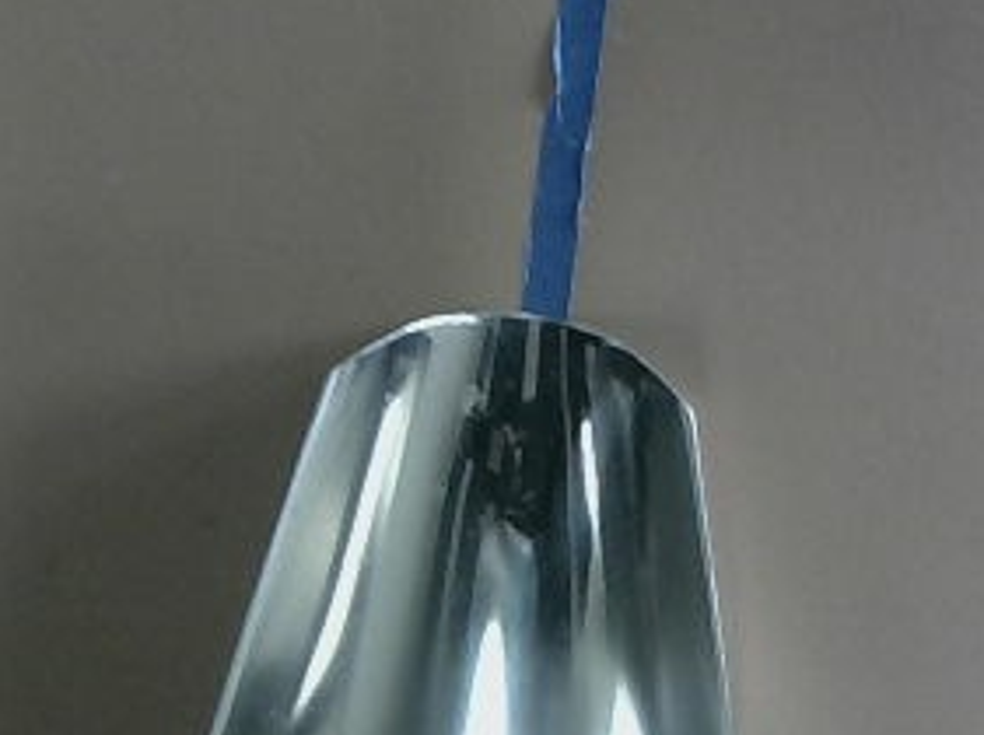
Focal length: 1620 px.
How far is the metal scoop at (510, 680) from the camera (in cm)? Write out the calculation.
True size ≈ 9.1 cm
Edge pixels: (229, 680), (723, 680)
Size in pixels = 723 - 229 = 494 px
Distance from the camera = focal length × true size / size in pixels = 1620 × 9.1 / 494 = 29.8 cm
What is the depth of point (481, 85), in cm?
32.7
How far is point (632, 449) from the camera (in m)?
0.313
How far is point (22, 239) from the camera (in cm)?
32.6
